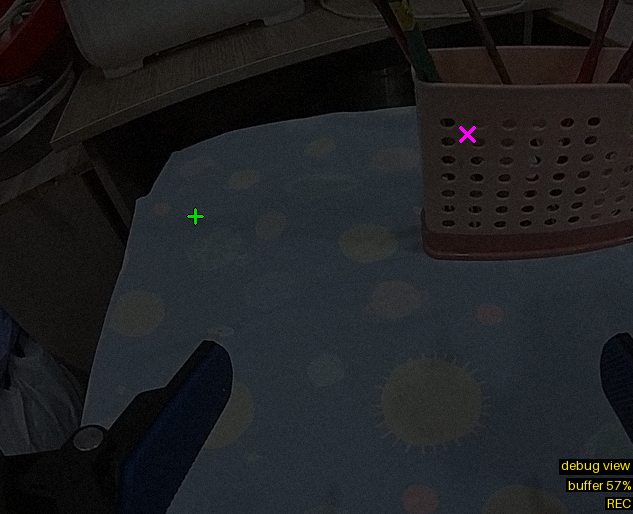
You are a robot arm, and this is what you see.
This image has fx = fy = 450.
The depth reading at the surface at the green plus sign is 43.4 centimeters.
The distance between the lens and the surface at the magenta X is 26.1 centimeters.
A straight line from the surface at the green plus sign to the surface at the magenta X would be 27.6 centimeters long.
